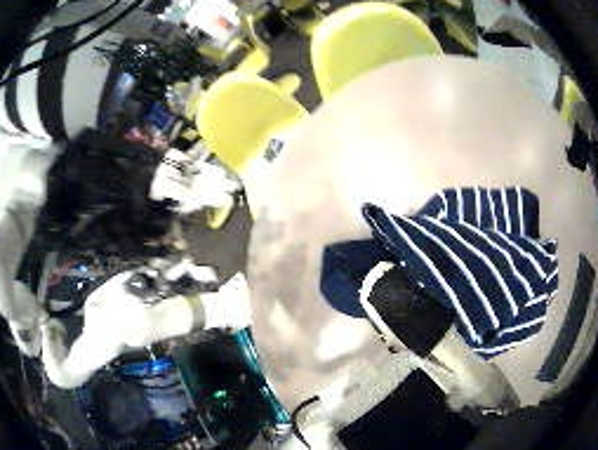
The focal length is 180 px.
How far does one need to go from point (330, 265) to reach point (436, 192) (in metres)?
0.19

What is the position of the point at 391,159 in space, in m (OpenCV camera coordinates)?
(0.154, -0.109, 0.265)

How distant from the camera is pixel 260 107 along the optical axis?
71.9cm

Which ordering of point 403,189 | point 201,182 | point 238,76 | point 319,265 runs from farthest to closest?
point 238,76 > point 319,265 > point 403,189 > point 201,182

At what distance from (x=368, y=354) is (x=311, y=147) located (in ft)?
1.30

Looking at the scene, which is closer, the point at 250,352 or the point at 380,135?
the point at 380,135

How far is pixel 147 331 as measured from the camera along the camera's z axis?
0.23 m

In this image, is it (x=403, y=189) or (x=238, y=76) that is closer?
(x=403, y=189)

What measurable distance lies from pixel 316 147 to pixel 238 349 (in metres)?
0.59

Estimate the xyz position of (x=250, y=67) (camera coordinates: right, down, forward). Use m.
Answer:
(-0.407, -1.415, 1.215)

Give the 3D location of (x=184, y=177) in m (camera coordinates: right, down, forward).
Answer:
(-0.122, -0.051, 0.165)

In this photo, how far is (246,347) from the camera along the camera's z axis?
1.434ft

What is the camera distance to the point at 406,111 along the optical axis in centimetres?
25.7

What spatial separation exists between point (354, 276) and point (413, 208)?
138 mm

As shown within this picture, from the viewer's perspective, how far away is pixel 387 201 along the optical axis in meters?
0.26

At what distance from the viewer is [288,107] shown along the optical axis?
28.77 inches

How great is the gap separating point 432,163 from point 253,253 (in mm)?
384

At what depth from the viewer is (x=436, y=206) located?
0.20 metres

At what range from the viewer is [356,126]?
0.31 m

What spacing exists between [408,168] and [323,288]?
22.5cm

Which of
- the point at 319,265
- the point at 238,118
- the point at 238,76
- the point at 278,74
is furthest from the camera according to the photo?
the point at 278,74

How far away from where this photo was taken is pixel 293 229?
34.5cm

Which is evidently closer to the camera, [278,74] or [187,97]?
[187,97]
